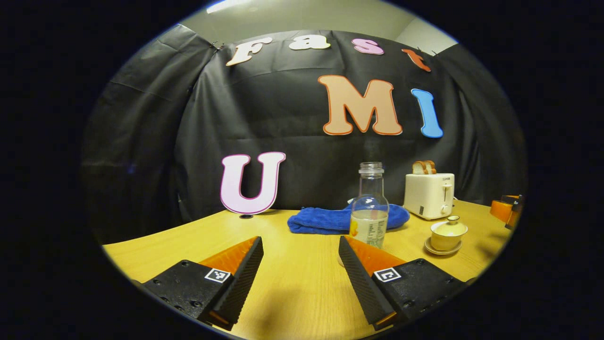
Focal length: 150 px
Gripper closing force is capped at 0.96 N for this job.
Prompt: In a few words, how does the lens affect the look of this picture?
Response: Fisheye distortion with dark edges

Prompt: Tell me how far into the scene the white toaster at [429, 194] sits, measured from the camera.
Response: It's 36.4 centimetres away.

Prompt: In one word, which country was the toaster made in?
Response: Unknown

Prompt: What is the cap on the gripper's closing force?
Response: 0.96 N

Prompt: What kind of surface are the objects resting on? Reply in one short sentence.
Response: They are resting on a light wood-coloured tabletop.

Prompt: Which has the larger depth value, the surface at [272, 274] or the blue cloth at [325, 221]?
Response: I'd go with the blue cloth at [325, 221].

